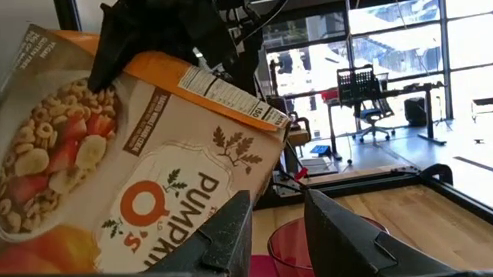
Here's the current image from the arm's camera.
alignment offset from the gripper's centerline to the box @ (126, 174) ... left by 11.9 cm, down by 5.5 cm
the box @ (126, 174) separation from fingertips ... 20.2 cm
